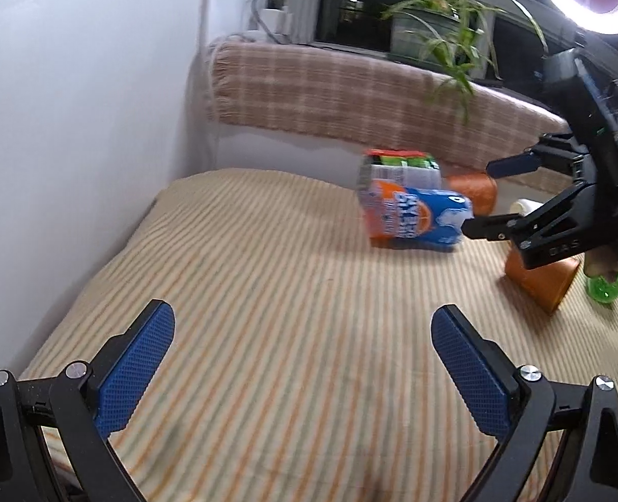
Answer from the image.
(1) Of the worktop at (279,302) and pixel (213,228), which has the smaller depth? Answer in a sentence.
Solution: Out of the worktop at (279,302) and pixel (213,228), closest to the camera is the worktop at (279,302).
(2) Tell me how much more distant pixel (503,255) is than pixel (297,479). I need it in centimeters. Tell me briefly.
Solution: Relative to pixel (297,479), pixel (503,255) is further back by 21.8 centimetres.
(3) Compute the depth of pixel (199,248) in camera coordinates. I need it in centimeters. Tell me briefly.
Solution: Looking through the camera, pixel (199,248) is about 29.6 centimetres away.
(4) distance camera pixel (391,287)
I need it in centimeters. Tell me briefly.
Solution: Pixel (391,287) appears at a camera distance of 29.7 centimetres.
